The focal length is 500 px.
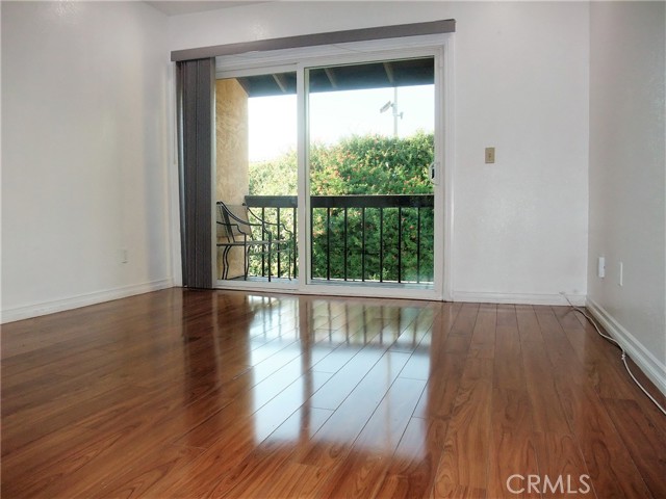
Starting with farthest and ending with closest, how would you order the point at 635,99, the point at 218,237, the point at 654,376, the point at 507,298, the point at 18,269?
the point at 218,237 > the point at 507,298 > the point at 18,269 > the point at 635,99 > the point at 654,376

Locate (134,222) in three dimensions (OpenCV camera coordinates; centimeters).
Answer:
(-161, -22, 403)

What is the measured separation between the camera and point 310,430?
4.85ft

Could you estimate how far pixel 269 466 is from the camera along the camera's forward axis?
1.27m

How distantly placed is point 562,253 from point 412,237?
1.09 meters

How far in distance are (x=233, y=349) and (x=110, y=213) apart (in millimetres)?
1991

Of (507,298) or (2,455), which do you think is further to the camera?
(507,298)

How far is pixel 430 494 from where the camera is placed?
1.14 m

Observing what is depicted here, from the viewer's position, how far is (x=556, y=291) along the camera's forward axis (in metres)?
3.52

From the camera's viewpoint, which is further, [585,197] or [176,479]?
[585,197]

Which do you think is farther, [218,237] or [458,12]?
[218,237]

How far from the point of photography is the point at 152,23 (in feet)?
13.8

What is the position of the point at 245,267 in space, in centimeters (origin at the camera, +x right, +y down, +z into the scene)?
(-81, 17, 460)

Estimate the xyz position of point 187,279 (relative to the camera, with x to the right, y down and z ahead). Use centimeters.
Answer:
(-128, 26, 439)

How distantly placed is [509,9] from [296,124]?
1803 millimetres

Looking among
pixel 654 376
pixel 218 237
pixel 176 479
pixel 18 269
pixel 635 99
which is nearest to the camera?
pixel 176 479

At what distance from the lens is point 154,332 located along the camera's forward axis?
109 inches

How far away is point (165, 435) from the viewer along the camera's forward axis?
146cm

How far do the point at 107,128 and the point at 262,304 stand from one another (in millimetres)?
1772

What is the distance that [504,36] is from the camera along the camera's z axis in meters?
3.53

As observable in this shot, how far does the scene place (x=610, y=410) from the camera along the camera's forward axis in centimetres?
162

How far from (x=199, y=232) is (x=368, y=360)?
256 cm

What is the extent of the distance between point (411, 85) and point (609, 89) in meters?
1.45
